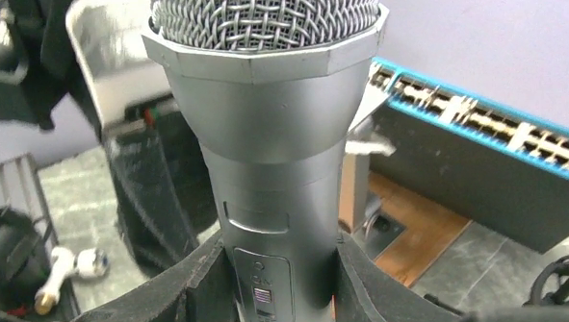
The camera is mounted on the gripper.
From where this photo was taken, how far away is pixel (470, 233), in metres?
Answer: 0.63 metres
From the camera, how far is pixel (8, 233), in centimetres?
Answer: 49 centimetres
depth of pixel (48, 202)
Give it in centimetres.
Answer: 70 centimetres
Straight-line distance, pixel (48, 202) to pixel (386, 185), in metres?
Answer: 0.56 metres
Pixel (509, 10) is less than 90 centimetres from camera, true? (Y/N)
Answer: Y
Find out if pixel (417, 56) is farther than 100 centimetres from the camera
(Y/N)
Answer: N
